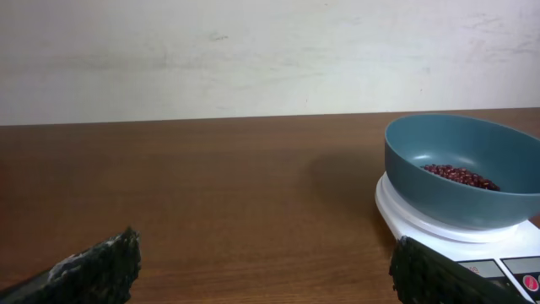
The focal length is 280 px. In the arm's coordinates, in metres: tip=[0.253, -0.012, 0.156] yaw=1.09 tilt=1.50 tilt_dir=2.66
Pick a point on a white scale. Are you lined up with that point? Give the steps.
White scale: pixel (498, 252)
Going straight down, the gripper lands: below the picture
Error right in the picture ≈ 0.223 m
Error up in the picture ≈ 0.118 m
Picture right, in the arm's axes = (cos(yaw), sin(yaw)) = (cos(1.09), sin(1.09)) = (0.462, 0.887)
Picture up, in the arm's axes = (-sin(yaw), cos(yaw)) = (-0.887, 0.462)
Move = error right × picture right + error up × picture up = 0.223 × (0.462, 0.887) + 0.118 × (-0.887, 0.462) = (-0.002, 0.252) m
Target = tip + move = (0.253, -0.012) + (-0.002, 0.252) = (0.251, 0.240) m
Length of the move = √((-0.002)² + 0.252²) = 0.252 m
Lined up (within 0.02 m)? 0.252 ≥ 0.02, so no
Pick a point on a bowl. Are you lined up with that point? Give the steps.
Bowl: pixel (464, 142)
Going straight down, the gripper lands: below the picture
Error right in the picture ≈ 0.252 m
Error up in the picture ≈ 0.250 m
Picture right, in the arm's axes = (cos(yaw), sin(yaw)) = (cos(1.09), sin(1.09)) = (0.462, 0.887)
Picture up, in the arm's axes = (-sin(yaw), cos(yaw)) = (-0.887, 0.462)
Move = error right × picture right + error up × picture up = 0.252 × (0.462, 0.887) + 0.250 × (-0.887, 0.462) = (-0.105, 0.339) m
Target = tip + move = (0.253, -0.012) + (-0.105, 0.339) = (0.148, 0.327) m
Length of the move = √((-0.105)² + 0.339²) = 0.355 m
Lined up (within 0.02 m)? 0.355 ≥ 0.02, so no
